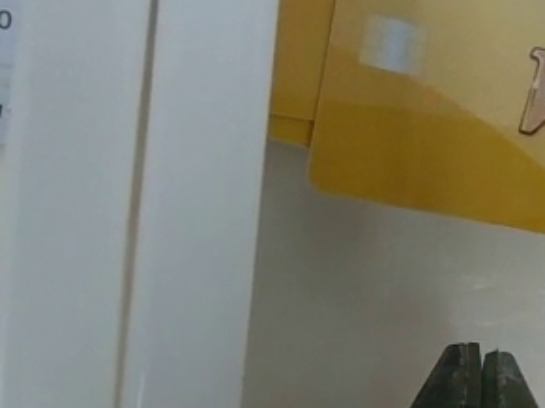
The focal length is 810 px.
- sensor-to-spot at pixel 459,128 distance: 13.3 centimeters
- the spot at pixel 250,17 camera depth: 8.3 centimeters
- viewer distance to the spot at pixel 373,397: 15.5 centimeters
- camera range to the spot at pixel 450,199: 13.4 centimeters
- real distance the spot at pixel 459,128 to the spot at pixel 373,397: 5.6 centimeters
